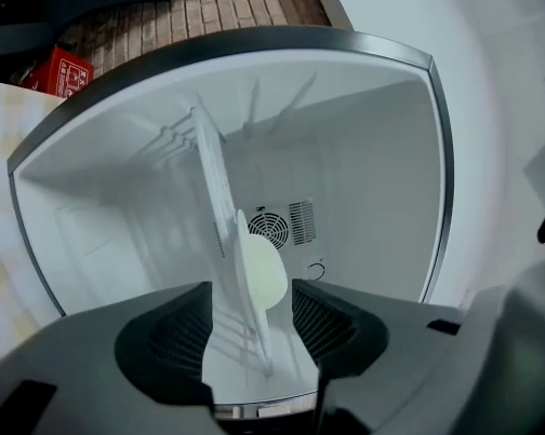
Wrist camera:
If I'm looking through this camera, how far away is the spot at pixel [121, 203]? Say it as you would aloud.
Twenty-two centimetres
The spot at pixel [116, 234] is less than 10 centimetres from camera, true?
No
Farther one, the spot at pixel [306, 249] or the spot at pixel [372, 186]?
The spot at pixel [306, 249]
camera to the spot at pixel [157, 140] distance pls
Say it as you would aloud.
Thirteen centimetres
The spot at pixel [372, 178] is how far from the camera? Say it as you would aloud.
Twenty centimetres
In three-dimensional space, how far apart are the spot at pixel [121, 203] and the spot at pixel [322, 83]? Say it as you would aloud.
Thirty-four centimetres
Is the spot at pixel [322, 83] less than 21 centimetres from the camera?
Yes
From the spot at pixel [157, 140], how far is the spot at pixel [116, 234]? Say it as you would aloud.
Nineteen centimetres
